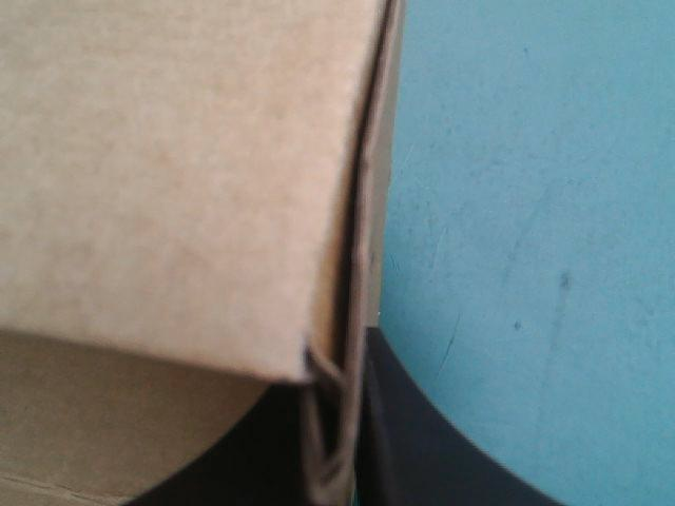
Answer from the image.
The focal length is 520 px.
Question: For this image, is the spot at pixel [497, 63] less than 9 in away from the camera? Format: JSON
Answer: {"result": false}

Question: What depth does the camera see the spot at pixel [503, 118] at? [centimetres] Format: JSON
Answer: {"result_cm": 32}

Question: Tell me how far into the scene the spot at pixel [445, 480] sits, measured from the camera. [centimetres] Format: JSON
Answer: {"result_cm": 6}

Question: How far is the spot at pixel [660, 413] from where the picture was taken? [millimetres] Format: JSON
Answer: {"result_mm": 279}

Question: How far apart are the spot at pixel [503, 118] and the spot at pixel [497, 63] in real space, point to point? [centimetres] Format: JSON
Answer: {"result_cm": 4}

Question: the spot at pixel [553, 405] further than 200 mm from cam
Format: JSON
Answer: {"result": true}

